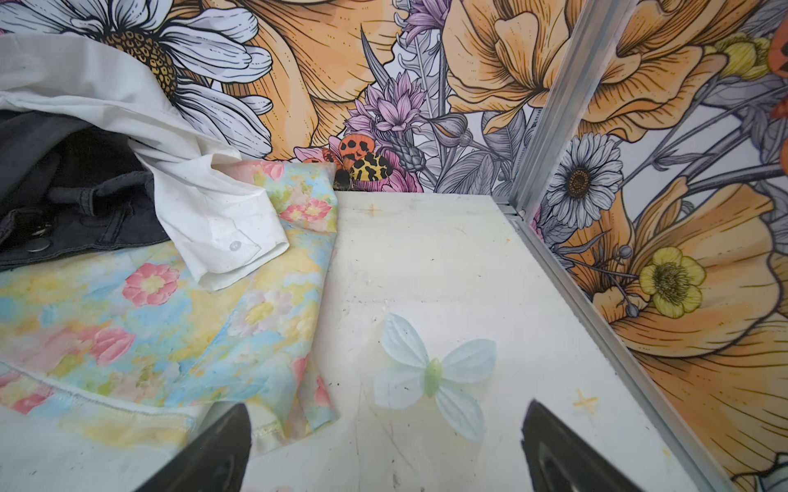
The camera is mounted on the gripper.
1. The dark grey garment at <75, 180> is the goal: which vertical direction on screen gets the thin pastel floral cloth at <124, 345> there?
up
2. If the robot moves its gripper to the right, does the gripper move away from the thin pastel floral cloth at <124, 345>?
Yes
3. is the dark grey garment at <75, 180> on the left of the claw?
Yes
